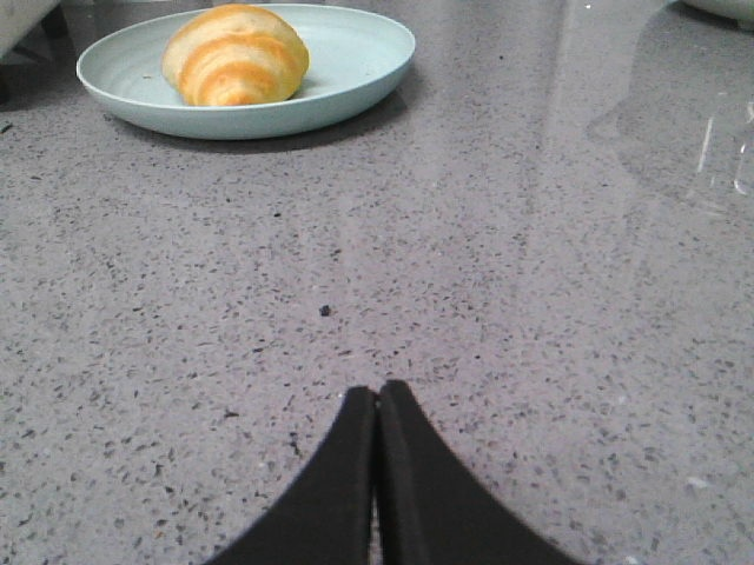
### if the hand moves 22 cm straight ahead, does it still fall short of the pale blue-green plate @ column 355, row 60
Yes.

### How far above or below the gripper's pointing line does the pale blue-green plate sit in the in-hand camera?
7 cm up.

### I need to point straight at the bread. How much left/right, how much up/down?
8 cm to the left, 7 cm up.

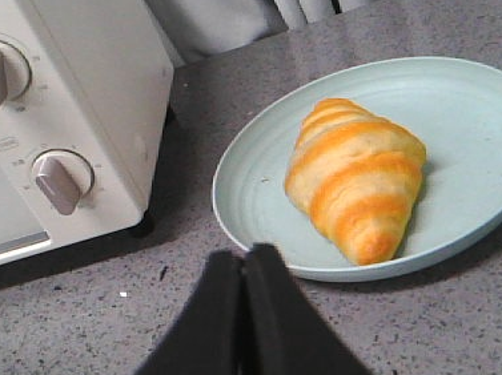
### if the hand moves 50 cm straight ahead, does it still fall short of the bread @ column 356, row 177
No.

